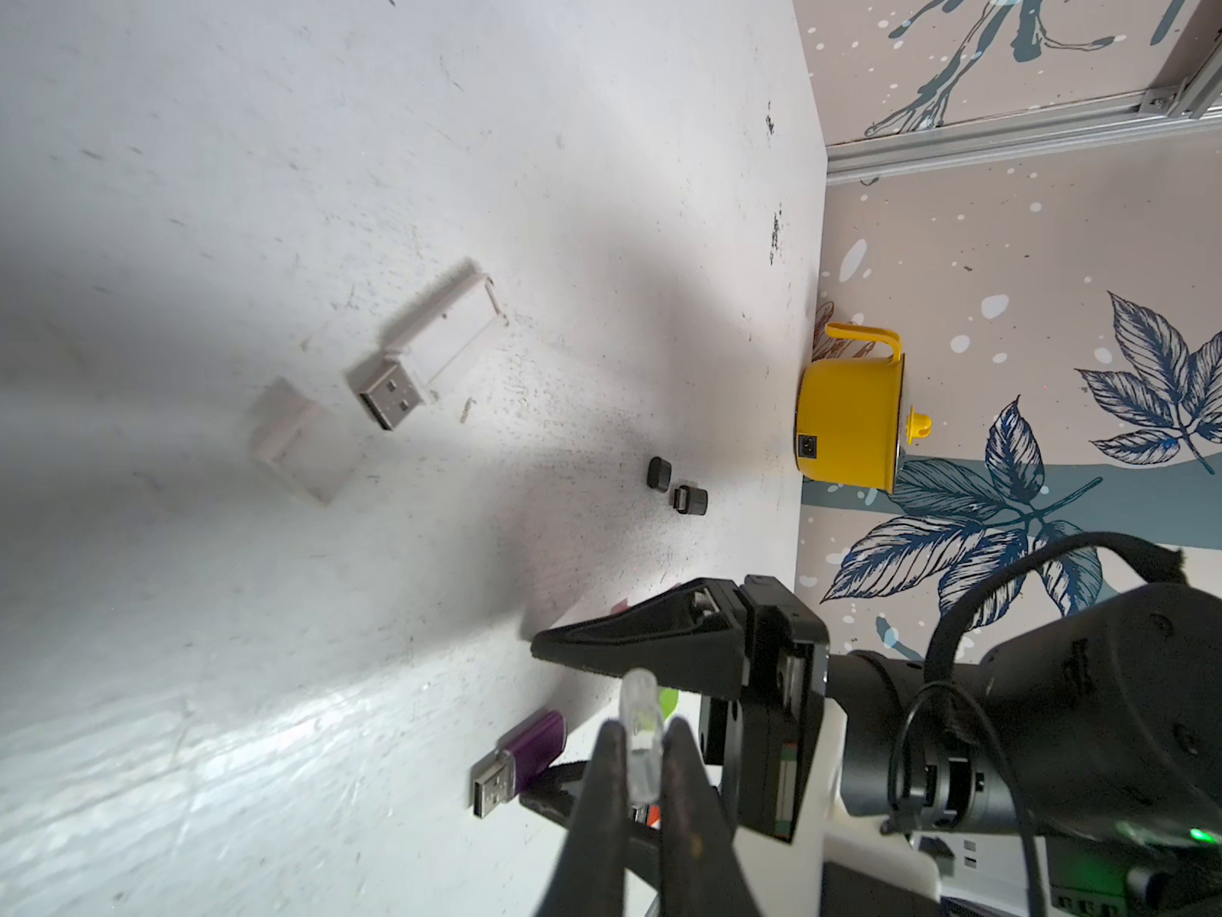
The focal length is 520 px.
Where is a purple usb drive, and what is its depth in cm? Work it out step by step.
Position in the image: (527, 750)
Edges: (471, 807), (560, 715)
Span in pixels = √((560 − 471)² + (807 − 715)²) = 128 px
True span ≈ 4.7 cm
Depth = focal length × true span / span in pixels = 520 × 4.7 / 128 = 19.1 cm
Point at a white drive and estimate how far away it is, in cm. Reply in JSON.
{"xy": [428, 349], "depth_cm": 14.0}
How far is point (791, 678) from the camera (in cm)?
17.3
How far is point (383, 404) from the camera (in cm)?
13.1
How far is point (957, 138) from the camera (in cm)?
74.0
